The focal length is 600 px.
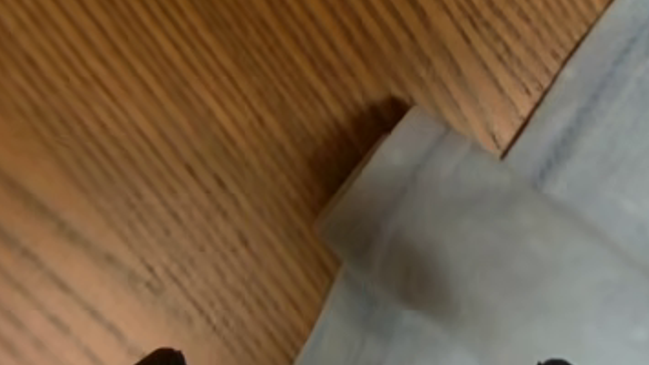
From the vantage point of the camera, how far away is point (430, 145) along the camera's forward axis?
0.453 ft

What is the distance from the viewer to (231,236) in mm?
144

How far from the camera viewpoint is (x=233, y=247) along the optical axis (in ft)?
0.473

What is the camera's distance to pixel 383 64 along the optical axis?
0.136 metres

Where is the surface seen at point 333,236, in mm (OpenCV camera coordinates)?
(2, 13, 142)

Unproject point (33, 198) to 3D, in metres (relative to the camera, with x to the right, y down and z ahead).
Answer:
(-0.068, 0.004, 0.144)

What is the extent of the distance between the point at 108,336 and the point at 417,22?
4.17 inches

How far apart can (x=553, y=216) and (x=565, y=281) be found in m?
0.017

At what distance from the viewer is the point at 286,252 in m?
0.144

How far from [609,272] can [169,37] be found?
119 mm

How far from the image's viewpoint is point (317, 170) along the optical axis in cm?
14.0

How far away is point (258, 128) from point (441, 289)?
0.192 ft

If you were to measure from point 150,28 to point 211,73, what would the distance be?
0.017m

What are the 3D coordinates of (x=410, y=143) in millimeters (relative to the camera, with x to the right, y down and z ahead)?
(20, -9, 137)

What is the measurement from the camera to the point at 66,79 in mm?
139

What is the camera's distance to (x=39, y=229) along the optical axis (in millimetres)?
145

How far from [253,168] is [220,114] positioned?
0.015m

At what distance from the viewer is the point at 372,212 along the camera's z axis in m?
0.140
